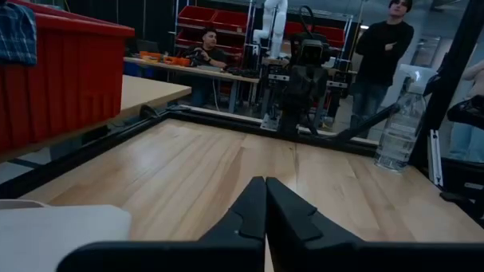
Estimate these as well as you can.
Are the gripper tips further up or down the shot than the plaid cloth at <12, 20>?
down
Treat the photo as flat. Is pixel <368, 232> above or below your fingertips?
below
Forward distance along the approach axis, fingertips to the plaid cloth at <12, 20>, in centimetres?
26.5
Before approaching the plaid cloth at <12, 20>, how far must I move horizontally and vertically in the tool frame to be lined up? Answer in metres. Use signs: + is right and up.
[-0.309, 0.095]
